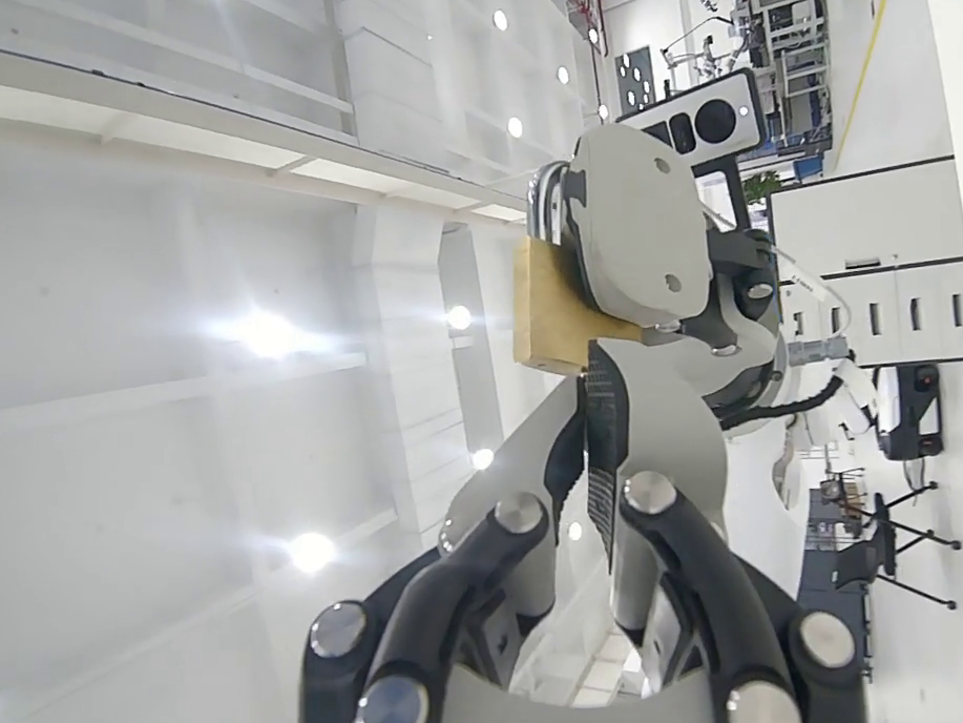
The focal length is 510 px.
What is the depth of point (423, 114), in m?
4.305
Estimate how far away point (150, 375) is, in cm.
263.4
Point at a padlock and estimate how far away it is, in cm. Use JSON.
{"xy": [546, 306], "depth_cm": 15.5}
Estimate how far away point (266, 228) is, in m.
3.299
